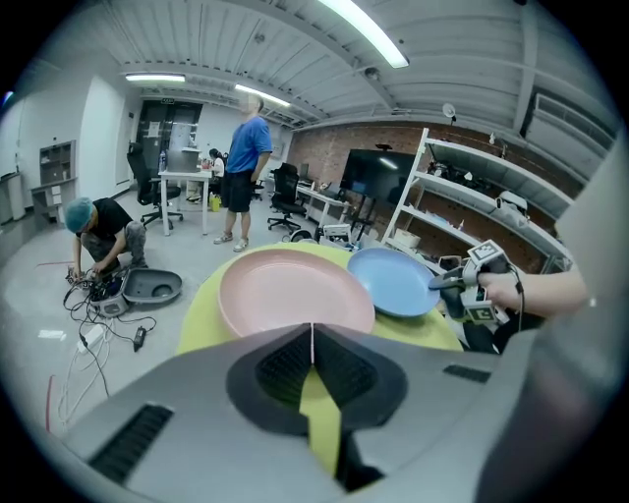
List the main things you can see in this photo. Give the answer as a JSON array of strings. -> ["pink plate", "blue plate", "yellow-green round table", "black and grey gripper", "white shelving unit", "large dark screen", "office chairs", "white desk", "person standing in a blue shirt", "person crouching on the floor", "cables", "grey basin", "ceiling lights"]
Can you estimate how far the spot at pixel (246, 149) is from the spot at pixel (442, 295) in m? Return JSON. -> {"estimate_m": 1.65}
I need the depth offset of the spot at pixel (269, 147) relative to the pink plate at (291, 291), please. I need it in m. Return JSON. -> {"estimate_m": 0.89}
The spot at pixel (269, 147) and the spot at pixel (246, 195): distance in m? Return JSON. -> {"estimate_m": 0.52}
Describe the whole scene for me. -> This is a wide fisheye view of a workshop or office, with a gripper in front of a yellow-green table that holds plates. Behind it, one person stands near a desk while another crouches on the floor beside some cables and equipment. White shelves, a large dark screen and a brick wall are on the right side.
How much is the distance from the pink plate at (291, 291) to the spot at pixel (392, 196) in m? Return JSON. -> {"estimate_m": 2.08}
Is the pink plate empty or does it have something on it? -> It is empty.
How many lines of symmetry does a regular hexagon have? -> A regular hexagon has six lines of symmetry.
